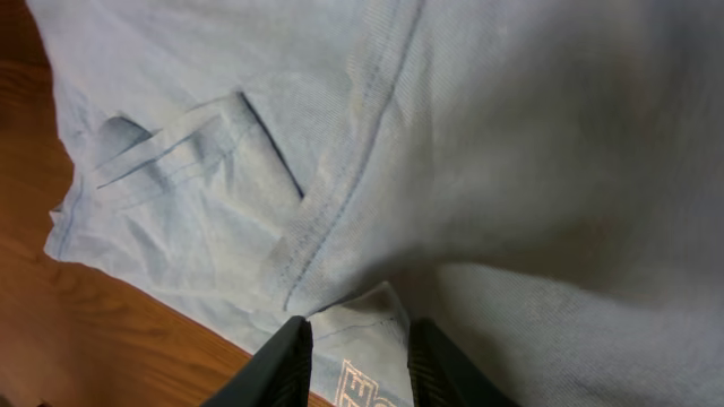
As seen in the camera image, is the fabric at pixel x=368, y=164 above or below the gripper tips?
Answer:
above
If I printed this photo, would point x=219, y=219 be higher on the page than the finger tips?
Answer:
yes
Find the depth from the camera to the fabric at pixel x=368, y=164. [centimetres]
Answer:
13.2 cm
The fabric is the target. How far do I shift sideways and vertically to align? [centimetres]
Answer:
0.3 cm to the right, 2.9 cm up
